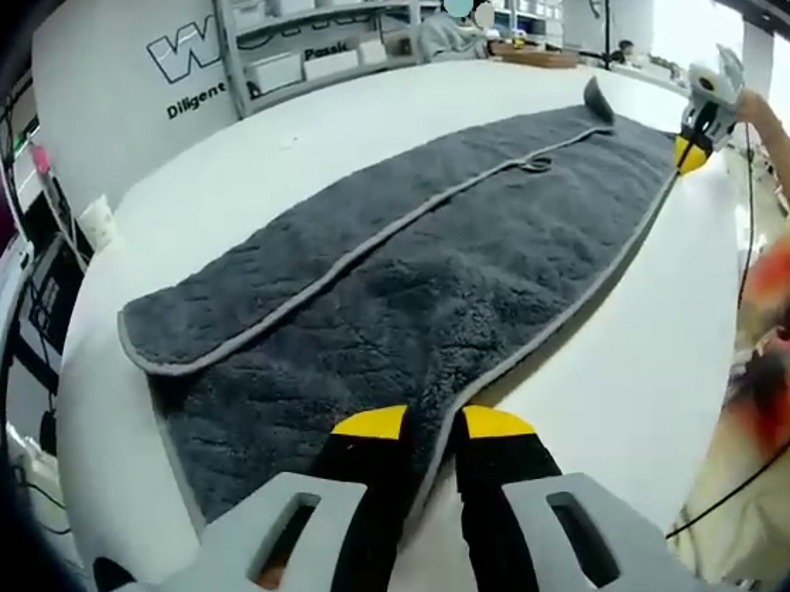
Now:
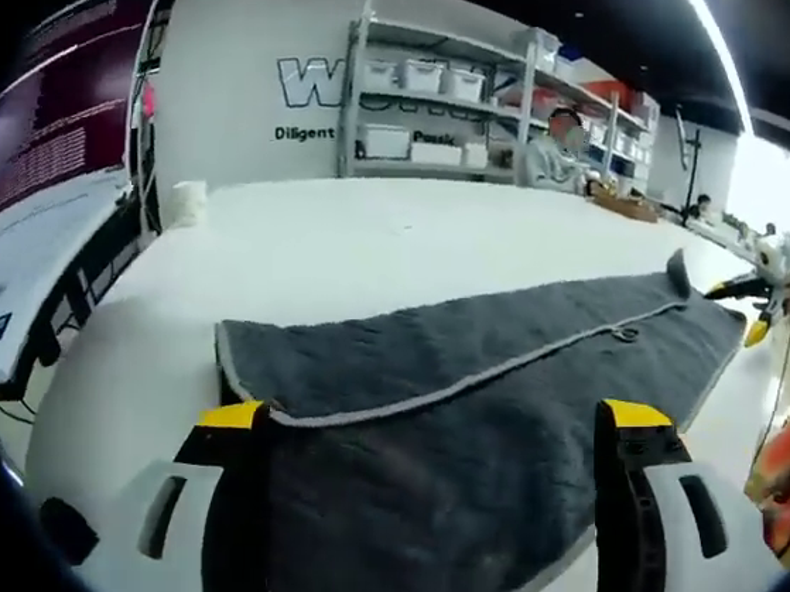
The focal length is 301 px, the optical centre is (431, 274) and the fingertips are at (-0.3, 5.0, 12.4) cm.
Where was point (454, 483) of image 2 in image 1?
[347, 374]
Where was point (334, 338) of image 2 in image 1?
[218, 272]
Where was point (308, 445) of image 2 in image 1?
[208, 386]
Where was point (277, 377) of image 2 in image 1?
[171, 333]
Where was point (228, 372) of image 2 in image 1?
[127, 347]
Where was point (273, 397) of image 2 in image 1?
[168, 354]
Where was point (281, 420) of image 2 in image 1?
[174, 371]
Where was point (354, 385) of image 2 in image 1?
[237, 309]
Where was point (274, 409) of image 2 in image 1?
[169, 363]
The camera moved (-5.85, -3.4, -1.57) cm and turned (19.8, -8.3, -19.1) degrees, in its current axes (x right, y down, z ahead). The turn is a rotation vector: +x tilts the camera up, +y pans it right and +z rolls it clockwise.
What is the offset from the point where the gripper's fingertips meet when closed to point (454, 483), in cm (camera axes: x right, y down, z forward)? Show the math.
Match in image 1: (347, 374)
Lens distortion: too large to triangulate
Estimated depth ≈ 13.1 cm
Right of the camera ≈ 1.2 cm
Down from the camera ≈ 11.1 cm
From the fingertips = (right, down, depth) − fingertips = (1.2, 11.1, 13.1) − (-0.3, 5.0, 12.4) = (1.5, 6.1, 0.7) cm
Between the fingers? no
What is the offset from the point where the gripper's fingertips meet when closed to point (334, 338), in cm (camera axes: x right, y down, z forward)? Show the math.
Match in image 1: (218, 272)
Lens distortion: too large to triangulate
Estimated depth ≈ 23.0 cm
Right of the camera ≈ -7.8 cm
Down from the camera ≈ 5.1 cm
From the fingertips = (right, down, depth) − fingertips = (-7.8, 5.1, 23.0) − (-0.3, 5.0, 12.4) = (-7.5, 0.1, 10.6) cm
Between the fingers? no
